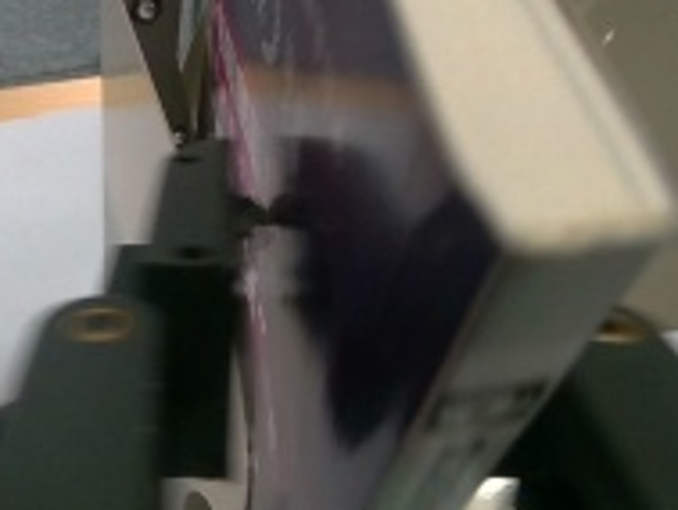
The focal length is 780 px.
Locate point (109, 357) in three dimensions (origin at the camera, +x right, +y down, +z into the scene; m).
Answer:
(-0.022, 0.010, 0.073)

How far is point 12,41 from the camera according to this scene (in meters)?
1.347

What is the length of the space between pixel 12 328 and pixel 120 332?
262 millimetres

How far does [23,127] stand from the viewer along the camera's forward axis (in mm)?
379

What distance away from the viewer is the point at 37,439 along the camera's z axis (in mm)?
62

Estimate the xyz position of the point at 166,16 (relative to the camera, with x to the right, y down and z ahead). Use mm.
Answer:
(-50, -68, 217)

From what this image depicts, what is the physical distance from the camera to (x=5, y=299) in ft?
1.048

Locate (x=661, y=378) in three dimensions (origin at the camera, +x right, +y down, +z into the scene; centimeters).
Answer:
(2.9, 1.1, 7.4)

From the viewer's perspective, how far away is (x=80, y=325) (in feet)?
0.256

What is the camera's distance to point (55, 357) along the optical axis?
73mm

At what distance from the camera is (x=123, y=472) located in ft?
0.195

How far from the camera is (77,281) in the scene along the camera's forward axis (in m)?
0.333

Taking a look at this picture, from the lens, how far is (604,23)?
259 millimetres
